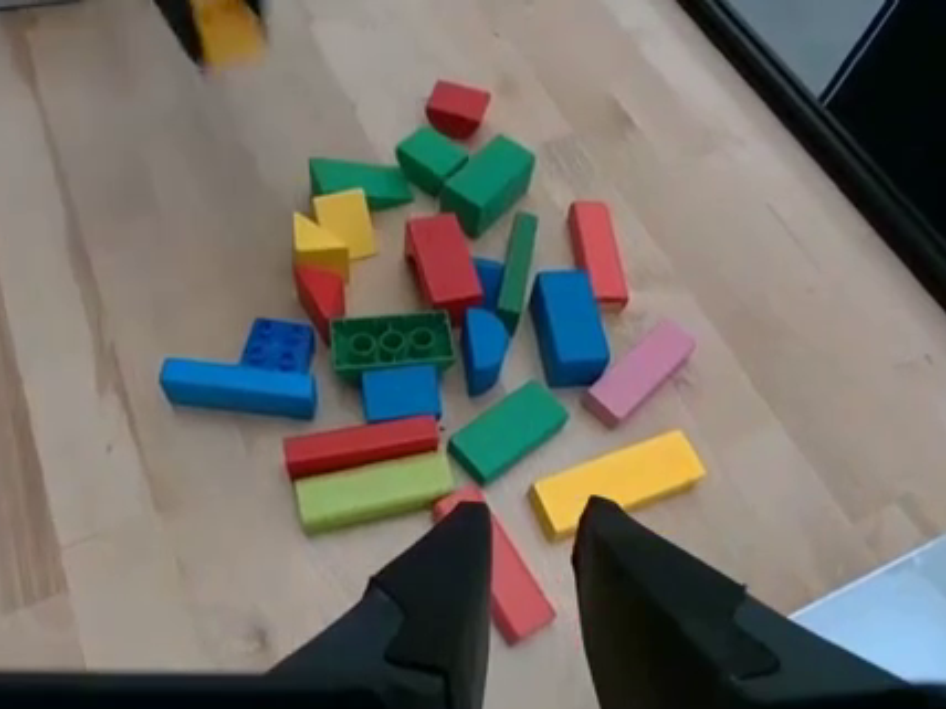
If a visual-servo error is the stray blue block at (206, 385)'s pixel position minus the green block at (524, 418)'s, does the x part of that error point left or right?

left

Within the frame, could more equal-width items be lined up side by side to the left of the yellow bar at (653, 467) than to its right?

yes

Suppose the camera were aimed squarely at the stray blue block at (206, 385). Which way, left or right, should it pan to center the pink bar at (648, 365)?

right

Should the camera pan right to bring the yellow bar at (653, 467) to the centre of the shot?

yes

